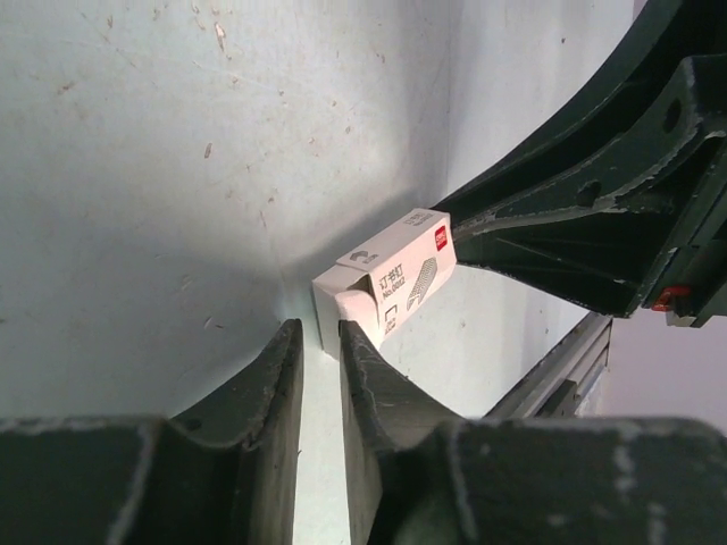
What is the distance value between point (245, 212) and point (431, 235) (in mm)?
76

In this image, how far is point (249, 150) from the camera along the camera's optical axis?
0.432 ft

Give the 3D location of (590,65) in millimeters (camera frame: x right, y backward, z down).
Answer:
(187, -418, -172)

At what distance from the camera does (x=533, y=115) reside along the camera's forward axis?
12.58 inches

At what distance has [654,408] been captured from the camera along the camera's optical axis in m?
0.64

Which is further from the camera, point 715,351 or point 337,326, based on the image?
point 715,351

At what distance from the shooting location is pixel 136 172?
0.11m

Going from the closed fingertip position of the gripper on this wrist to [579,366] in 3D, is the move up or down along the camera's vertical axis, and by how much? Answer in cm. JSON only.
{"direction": "down", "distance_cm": 7.9}

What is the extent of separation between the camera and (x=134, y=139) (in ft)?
0.34

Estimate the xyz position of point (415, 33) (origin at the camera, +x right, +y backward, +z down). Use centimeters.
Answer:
(2.0, -19.4, -9.4)

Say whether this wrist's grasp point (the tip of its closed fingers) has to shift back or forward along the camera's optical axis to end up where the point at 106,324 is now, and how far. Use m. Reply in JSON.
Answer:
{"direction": "back", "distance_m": 0.045}

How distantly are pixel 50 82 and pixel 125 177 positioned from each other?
2.3 cm

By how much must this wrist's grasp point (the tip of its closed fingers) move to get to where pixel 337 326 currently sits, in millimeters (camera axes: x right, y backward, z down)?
(5, -6, -1)

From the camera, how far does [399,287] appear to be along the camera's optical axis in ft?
0.56

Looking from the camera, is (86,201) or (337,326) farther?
(337,326)

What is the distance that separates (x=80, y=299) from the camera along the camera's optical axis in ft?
0.32

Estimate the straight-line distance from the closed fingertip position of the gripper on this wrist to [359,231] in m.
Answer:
0.05

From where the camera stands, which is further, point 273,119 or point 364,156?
point 364,156

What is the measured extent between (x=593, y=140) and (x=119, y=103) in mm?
145

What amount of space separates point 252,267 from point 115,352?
4.4 centimetres

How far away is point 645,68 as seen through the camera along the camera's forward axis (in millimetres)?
145

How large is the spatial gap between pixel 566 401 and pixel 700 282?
31.0 centimetres

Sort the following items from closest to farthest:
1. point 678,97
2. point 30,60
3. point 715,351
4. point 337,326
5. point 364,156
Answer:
point 30,60 → point 678,97 → point 337,326 → point 364,156 → point 715,351

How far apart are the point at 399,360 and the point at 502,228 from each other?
7.3 cm

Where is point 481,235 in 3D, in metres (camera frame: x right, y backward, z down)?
(0.045, -0.192, -0.014)

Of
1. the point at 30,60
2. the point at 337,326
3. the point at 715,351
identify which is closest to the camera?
the point at 30,60

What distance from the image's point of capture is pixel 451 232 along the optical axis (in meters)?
0.20
